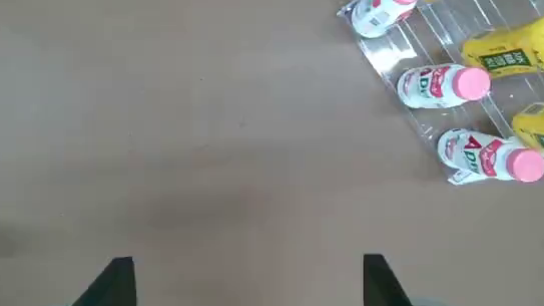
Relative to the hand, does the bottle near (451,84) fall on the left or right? To line up with the bottle near (451,84), the gripper must shift right.
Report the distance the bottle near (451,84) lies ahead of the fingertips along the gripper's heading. Counting only the direction the gripper points, the bottle near (451,84) is ahead of the jaw tips by 33.1 cm.
